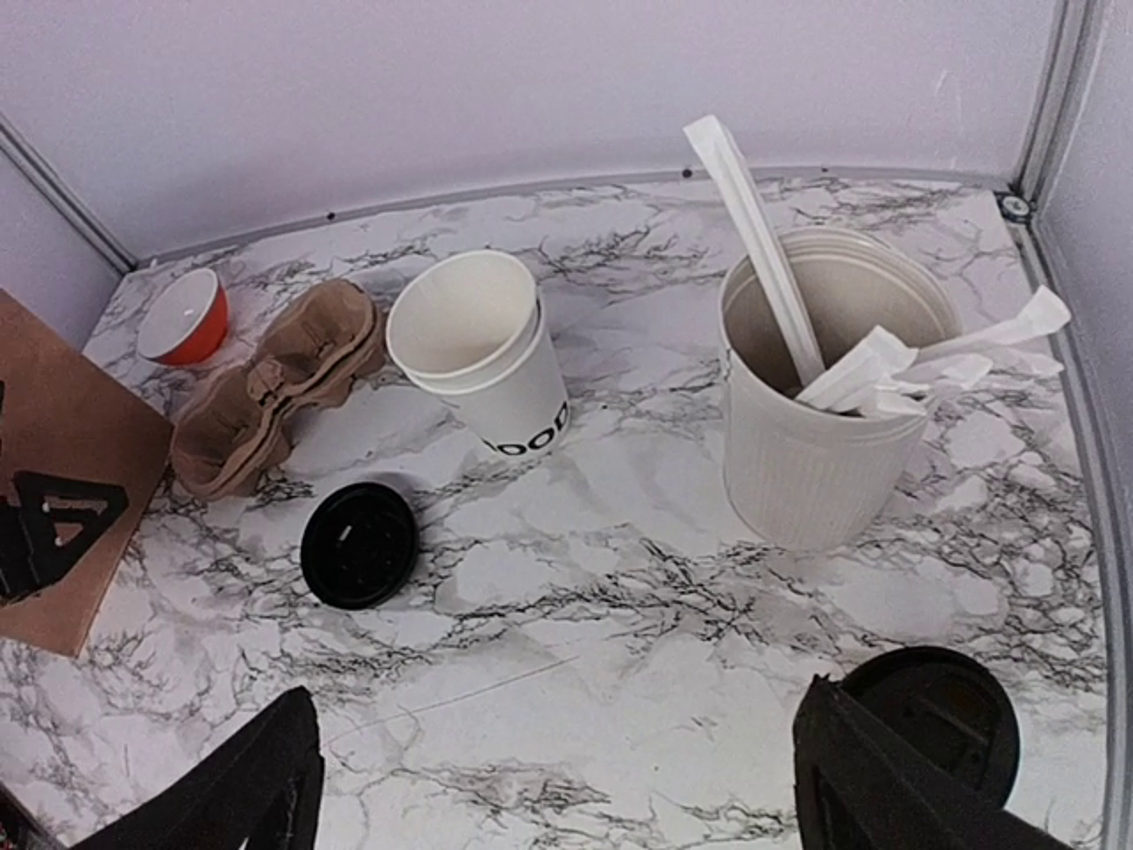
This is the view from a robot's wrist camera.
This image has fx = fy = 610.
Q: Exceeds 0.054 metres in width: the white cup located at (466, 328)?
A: Yes.
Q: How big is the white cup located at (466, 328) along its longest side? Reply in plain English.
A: At full length, the white cup located at (466, 328) measures close to 0.125 metres.
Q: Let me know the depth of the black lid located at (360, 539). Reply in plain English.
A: The black lid located at (360, 539) appears at a camera distance of 0.412 metres.
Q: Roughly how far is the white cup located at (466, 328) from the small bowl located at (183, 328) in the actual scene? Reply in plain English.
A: In the real scene, the white cup located at (466, 328) and the small bowl located at (183, 328) are separated by 0.415 metres, point to point.
